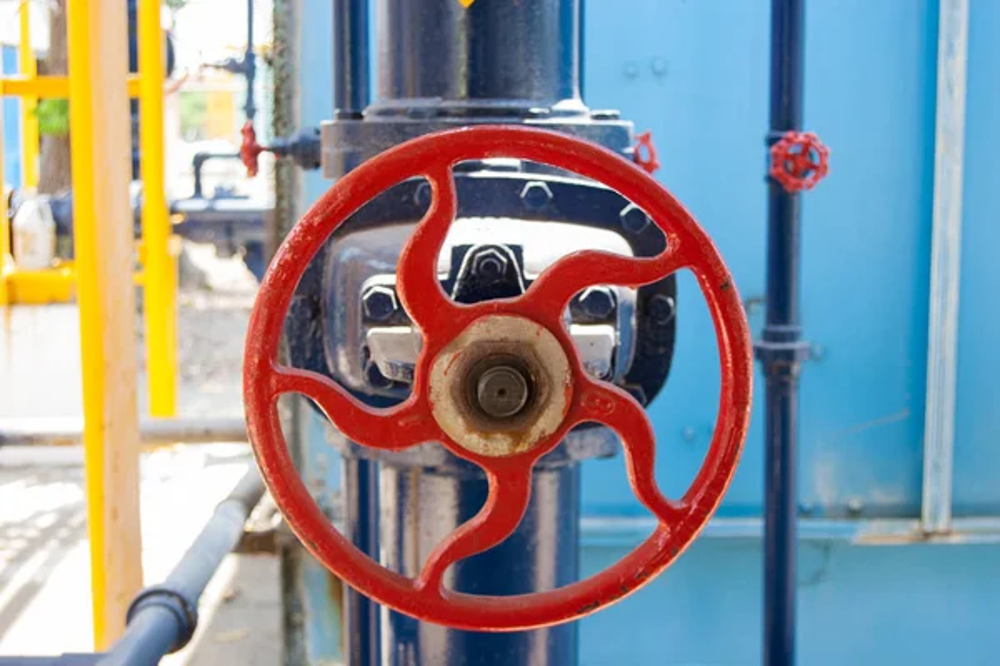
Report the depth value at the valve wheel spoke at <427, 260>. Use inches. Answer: 54 in.
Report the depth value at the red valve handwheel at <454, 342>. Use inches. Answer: 54 in.
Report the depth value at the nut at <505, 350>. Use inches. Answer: 54 in.
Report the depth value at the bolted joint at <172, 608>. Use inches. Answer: 73 in.
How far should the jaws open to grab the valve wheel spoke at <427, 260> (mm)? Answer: 27 mm.
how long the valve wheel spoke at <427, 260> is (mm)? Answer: 127 mm.
